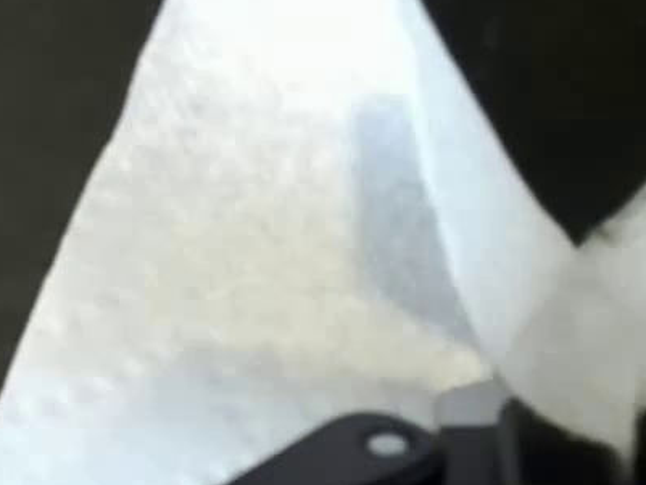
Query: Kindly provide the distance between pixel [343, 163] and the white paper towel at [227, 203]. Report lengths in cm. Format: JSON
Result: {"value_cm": 1.6}
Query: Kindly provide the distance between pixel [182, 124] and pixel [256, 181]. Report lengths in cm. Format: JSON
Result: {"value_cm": 1.2}
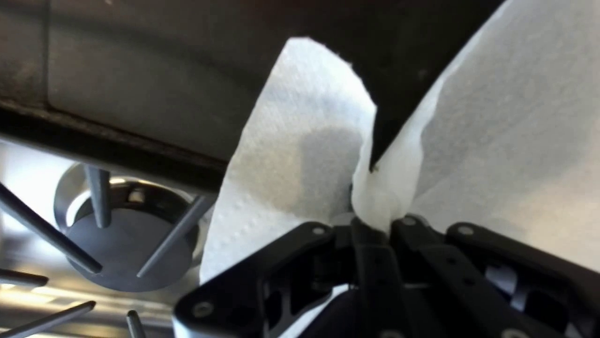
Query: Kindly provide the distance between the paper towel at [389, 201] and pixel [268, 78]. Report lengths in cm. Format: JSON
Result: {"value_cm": 7.1}
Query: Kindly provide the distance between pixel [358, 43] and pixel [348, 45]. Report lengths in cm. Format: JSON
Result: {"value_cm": 0.4}
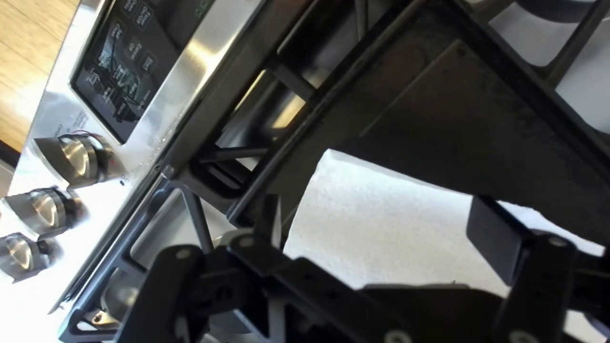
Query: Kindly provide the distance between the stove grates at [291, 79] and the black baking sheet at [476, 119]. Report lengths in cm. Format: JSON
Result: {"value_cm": 13.2}
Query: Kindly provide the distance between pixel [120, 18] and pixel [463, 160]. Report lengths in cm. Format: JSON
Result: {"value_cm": 30.0}
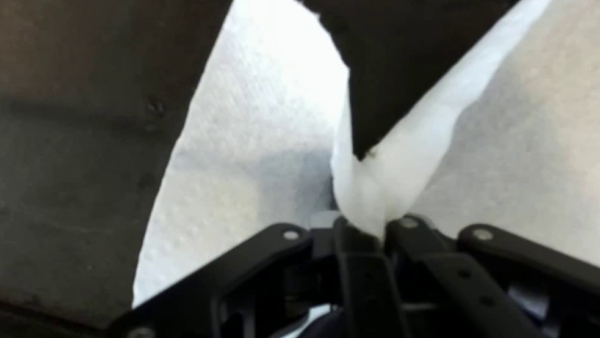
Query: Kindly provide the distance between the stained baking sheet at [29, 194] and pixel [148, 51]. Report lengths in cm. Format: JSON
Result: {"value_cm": 6.3}
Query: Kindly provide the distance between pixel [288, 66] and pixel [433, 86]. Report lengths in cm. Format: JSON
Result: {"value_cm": 5.5}
